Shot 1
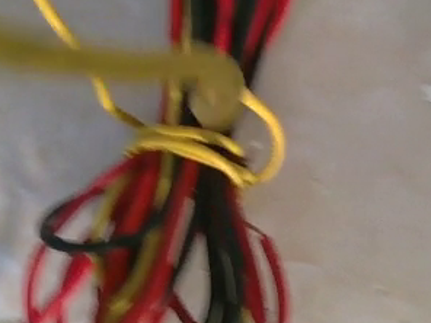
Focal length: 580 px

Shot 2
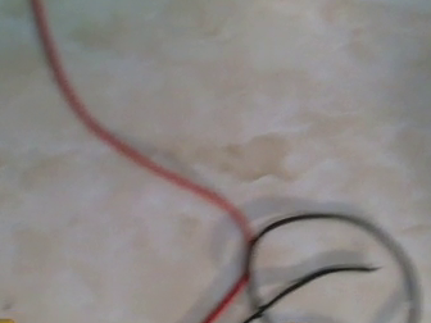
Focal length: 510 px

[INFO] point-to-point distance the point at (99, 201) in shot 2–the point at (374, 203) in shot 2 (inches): 7
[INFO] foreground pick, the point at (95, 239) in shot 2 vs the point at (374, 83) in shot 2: point at (95, 239) in shot 2
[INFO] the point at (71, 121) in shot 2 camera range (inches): 10
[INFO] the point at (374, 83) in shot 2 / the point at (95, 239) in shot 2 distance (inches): 8
